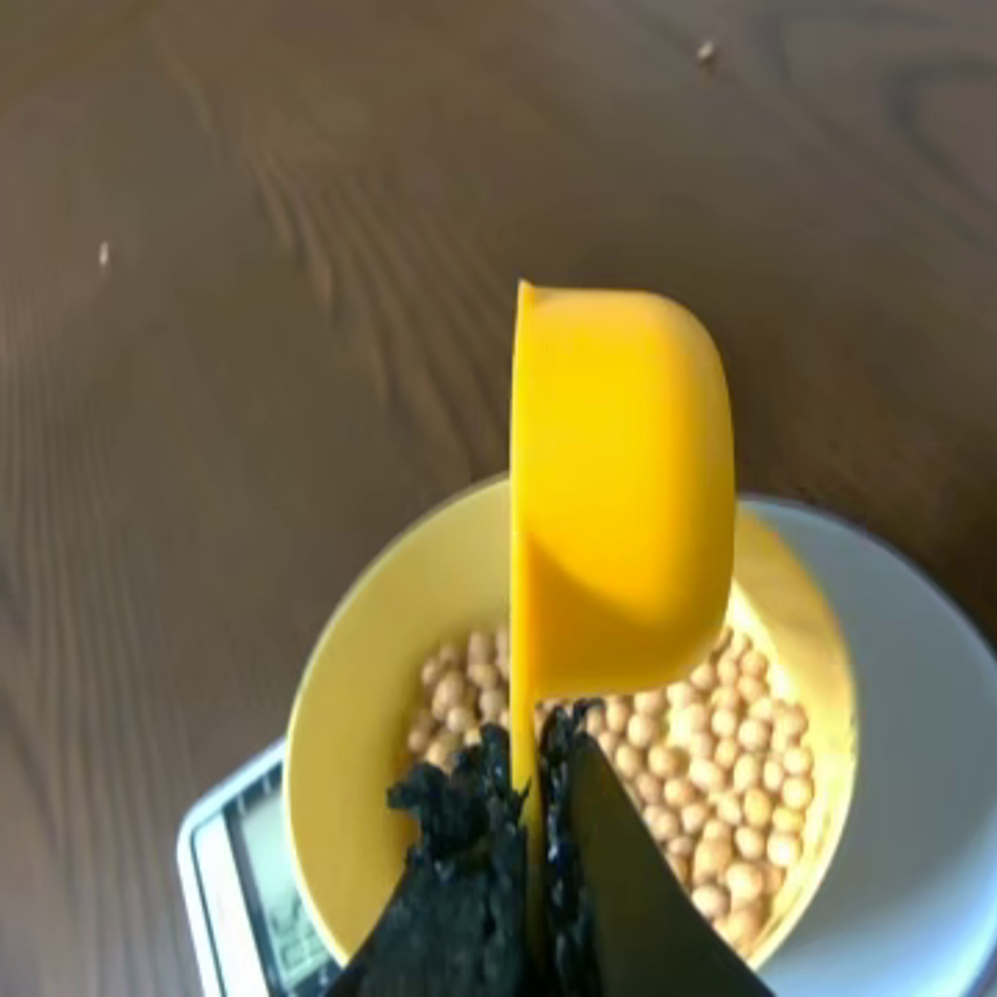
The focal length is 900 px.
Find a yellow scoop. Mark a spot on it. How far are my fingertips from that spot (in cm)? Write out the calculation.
Where the fingertips would meet: pixel (501, 823), depth ≈ 9.5 cm
Yellow scoop: pixel (618, 389), depth ≈ 11.5 cm
Forward = object depth - fingertip depth = 11.5 - 9.5 = 2.0 cm
Right of the fingertips ≈ 1.5 cm
Down from the fingertips ≈ -4.8 cm
Straight-line distance = sqrt(forward^2 + right^2 + down^2) = sqrt(2.0^2 + 1.5^2 + (-4.8)^2) = 5.4 cm
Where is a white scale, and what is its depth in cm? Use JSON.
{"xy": [920, 918], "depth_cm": 17.5}
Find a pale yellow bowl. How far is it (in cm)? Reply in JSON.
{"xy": [430, 594], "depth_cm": 22.3}
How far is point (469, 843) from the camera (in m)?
0.076
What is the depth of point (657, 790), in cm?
19.8
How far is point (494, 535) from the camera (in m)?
0.222
